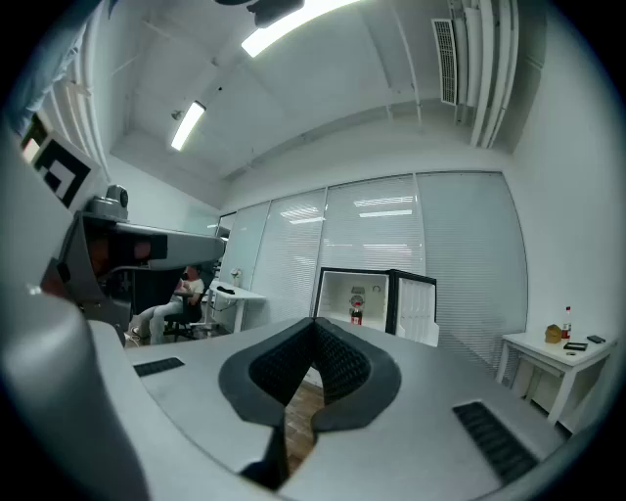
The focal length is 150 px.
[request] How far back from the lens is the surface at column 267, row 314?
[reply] about 1.83 m
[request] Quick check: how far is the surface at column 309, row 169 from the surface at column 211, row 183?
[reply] about 2.90 m
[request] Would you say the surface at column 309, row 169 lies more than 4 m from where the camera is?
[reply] nope
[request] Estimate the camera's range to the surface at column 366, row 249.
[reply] about 1.46 m
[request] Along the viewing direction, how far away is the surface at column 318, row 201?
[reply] about 1.95 m
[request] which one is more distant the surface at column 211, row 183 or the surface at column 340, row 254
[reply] the surface at column 211, row 183
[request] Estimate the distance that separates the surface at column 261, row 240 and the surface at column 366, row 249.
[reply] about 1.63 m
